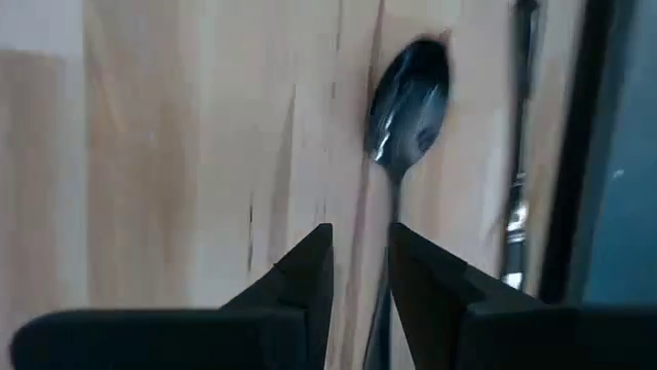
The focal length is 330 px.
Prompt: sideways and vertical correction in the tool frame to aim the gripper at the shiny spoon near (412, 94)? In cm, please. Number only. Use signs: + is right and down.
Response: (3.3, -4.0)

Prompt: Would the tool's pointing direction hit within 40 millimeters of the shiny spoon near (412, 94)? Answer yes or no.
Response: No

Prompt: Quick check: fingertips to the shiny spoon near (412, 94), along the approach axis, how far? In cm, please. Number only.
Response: 7.7

